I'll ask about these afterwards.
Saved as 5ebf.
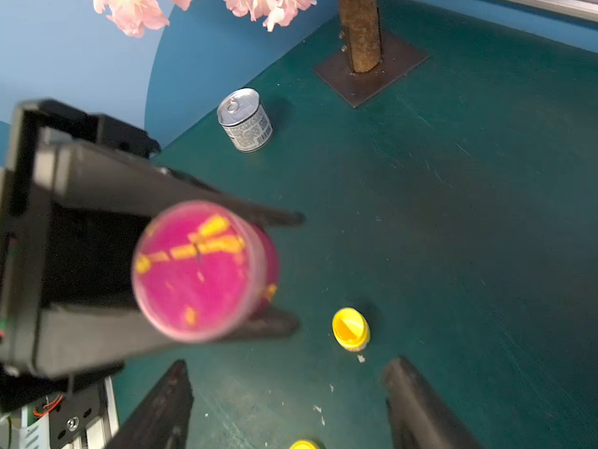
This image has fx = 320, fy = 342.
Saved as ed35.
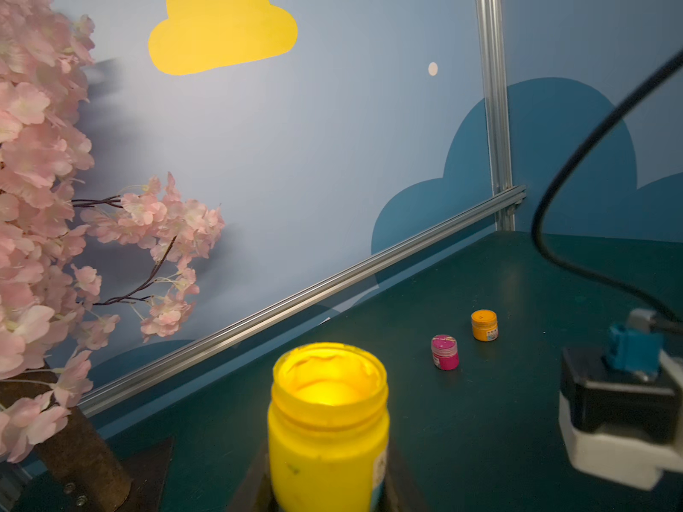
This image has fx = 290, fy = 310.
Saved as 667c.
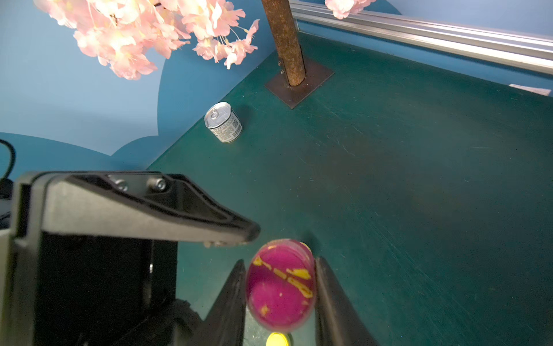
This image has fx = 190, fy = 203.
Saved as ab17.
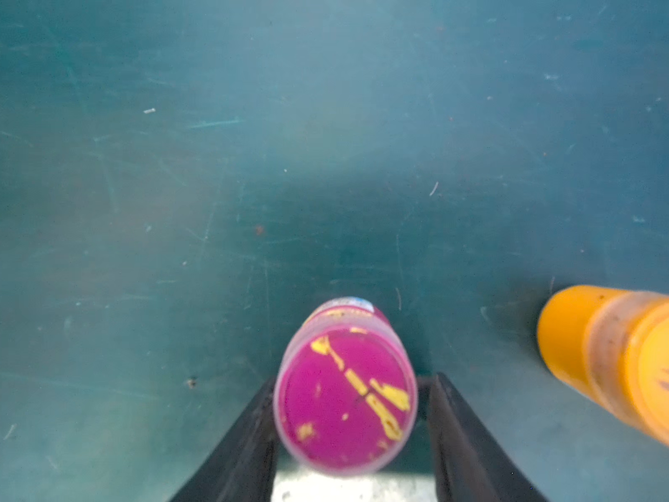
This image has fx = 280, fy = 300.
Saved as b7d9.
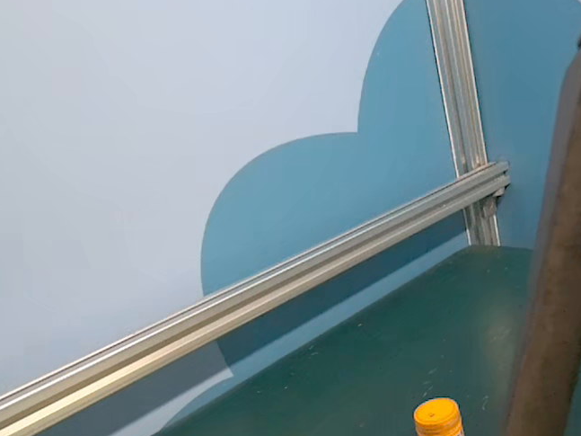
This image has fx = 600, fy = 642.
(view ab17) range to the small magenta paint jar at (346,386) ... 5.8 cm.
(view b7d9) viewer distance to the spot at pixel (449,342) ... 54.7 cm.
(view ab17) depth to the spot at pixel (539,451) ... 9.6 cm.
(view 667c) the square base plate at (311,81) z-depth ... 51.5 cm.
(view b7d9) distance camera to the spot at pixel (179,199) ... 61.9 cm.
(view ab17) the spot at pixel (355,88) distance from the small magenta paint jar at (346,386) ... 9.5 cm.
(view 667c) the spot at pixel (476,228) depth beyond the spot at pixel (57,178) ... 18.5 cm.
